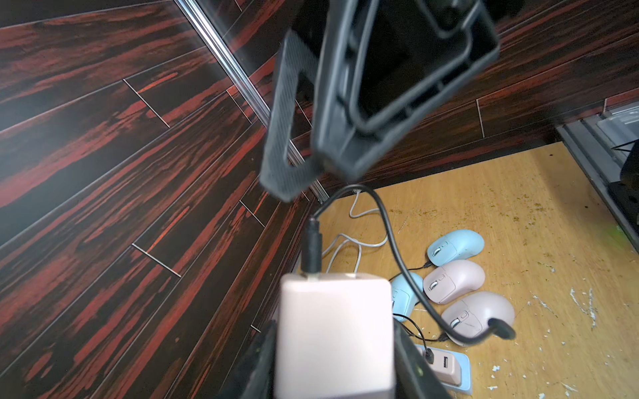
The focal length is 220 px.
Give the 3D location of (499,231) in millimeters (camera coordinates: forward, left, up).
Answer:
(453, -347, -55)

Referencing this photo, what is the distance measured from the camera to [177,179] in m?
0.506

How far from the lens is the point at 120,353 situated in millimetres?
378

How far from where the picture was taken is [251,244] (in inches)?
24.86

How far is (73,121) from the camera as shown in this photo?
0.385 m

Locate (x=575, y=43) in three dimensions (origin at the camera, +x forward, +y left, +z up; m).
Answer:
(0.438, -0.485, 0.294)

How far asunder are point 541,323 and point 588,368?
0.059 m

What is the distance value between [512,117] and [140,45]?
0.877 meters

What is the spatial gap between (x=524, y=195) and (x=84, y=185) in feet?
2.743

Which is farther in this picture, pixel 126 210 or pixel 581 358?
pixel 126 210

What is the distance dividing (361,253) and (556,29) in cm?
59.4

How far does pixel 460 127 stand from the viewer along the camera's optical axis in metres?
0.599

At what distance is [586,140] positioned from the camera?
0.476 metres

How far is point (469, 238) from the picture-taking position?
44.5 cm

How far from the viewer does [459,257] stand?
438 millimetres

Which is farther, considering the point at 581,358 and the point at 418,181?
the point at 418,181

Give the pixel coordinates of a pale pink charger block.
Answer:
(333,328)
